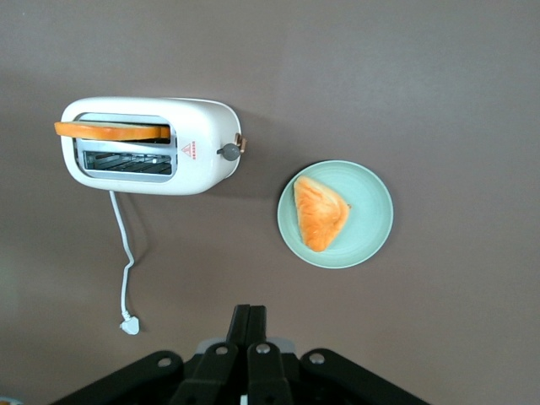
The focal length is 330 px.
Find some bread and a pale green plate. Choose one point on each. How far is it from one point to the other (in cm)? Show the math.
Bread: at (321, 208), depth ≈ 54.6 cm
Pale green plate: at (366, 229), depth ≈ 58.6 cm
Gap in the image plane ≈ 9.5 cm
Depth gap = 58.6 − 54.6 = 4.0 cm
Distance = √(gap in the image plane² + depth gap²) = √(9.5² + 4.0²) = 10.3 cm
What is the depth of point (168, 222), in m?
0.633
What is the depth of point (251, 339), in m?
0.119
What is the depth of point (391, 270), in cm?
60.7
